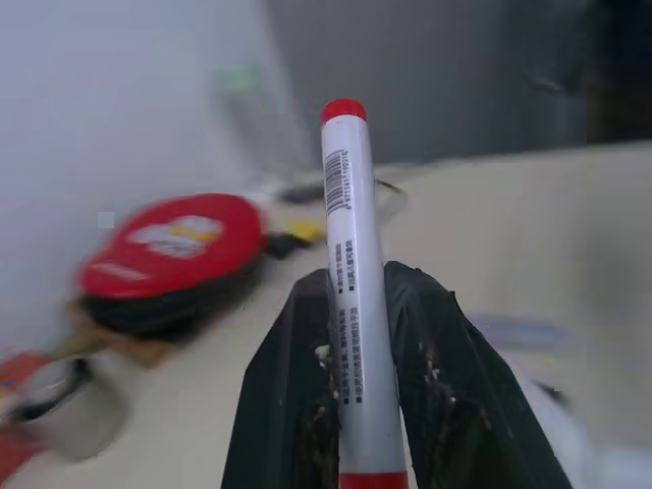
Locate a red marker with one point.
(348,286)

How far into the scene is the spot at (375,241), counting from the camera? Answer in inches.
4.0 in

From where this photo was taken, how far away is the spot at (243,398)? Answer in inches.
2.5 in

